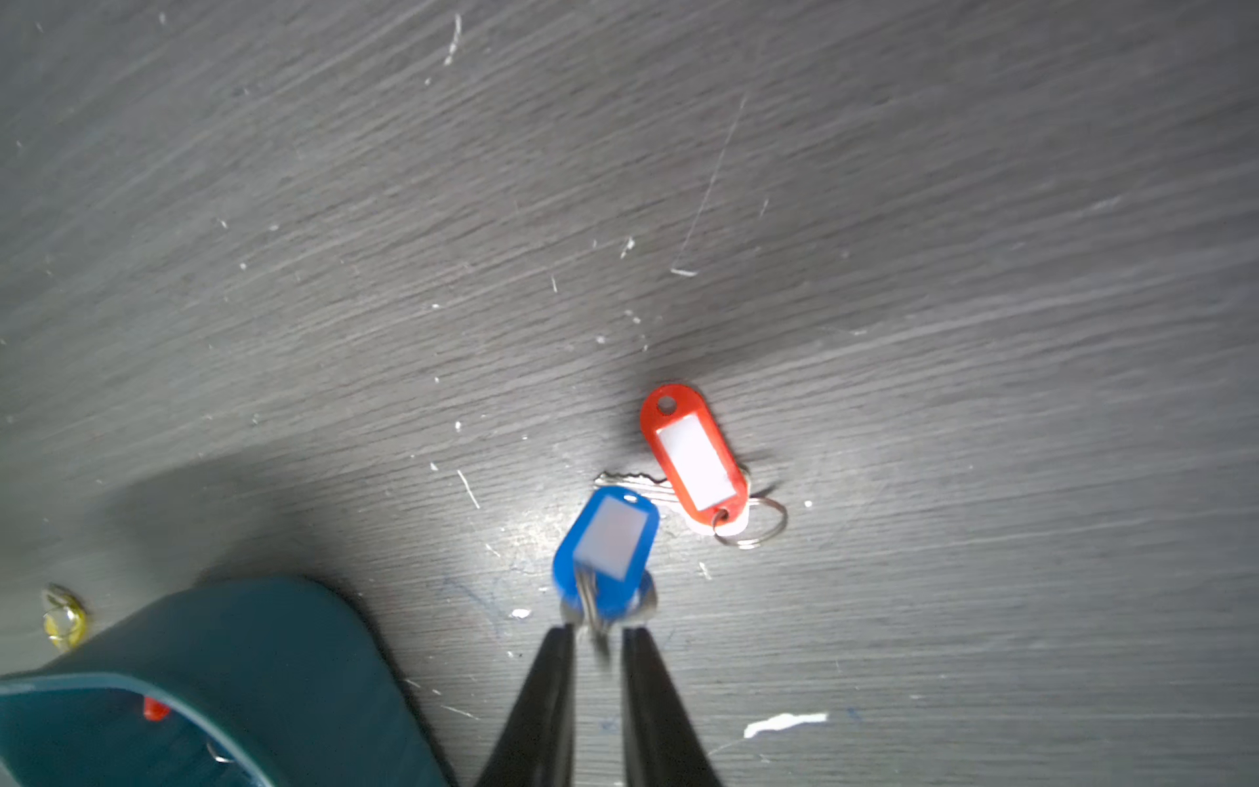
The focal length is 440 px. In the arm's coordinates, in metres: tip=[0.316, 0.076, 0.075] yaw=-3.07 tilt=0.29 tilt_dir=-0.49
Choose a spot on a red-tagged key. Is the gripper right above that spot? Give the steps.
Red-tagged key: at (675, 419)
Going straight down, the gripper lands at: (622, 613)
Error right in the picture ≈ 0.005 m
Error up in the picture ≈ 0.028 m
Picture right, in the arm's axes = (cos(yaw), sin(yaw)) = (cos(-3.07), sin(-3.07)) = (-0.997, -0.072)
Picture up, in the arm's axes = (-sin(yaw), cos(yaw)) = (0.072, -0.997)
Move = error right * picture right + error up * picture up = 0.005 * (-0.997, -0.072) + 0.028 * (0.072, -0.997) = (-0.003, -0.028) m
New position = tip + move = (0.316, 0.076) + (-0.003, -0.028) = (0.313, 0.048) m
Distance to move = sqrt((-0.003)^2 + (-0.028)^2) = 0.028 m
Lined up (within 0.02 m)? 0.028 >= 0.02, so no
